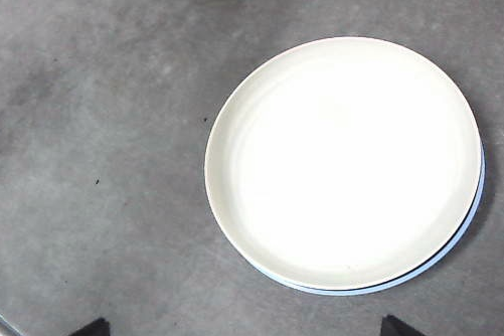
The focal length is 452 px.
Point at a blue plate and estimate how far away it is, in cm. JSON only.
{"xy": [403, 279], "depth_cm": 31.4}
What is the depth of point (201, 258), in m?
0.379
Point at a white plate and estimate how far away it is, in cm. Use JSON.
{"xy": [343, 159], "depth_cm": 37.0}
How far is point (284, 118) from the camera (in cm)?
39.4
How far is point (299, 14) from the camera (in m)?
0.439
